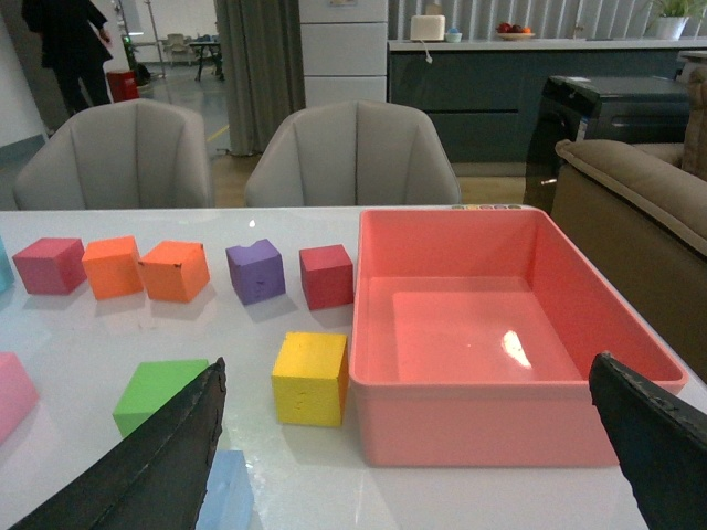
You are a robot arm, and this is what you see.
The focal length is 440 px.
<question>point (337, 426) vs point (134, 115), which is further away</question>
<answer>point (134, 115)</answer>
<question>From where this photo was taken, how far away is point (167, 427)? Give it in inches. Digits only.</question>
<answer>3.0</answer>
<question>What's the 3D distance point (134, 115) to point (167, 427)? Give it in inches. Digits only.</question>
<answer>47.8</answer>
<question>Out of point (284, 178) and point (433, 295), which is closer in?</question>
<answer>point (433, 295)</answer>
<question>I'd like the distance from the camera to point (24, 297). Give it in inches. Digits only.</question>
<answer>24.2</answer>
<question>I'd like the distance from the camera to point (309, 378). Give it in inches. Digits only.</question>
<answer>14.9</answer>
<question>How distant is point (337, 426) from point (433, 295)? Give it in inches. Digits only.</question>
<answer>9.9</answer>
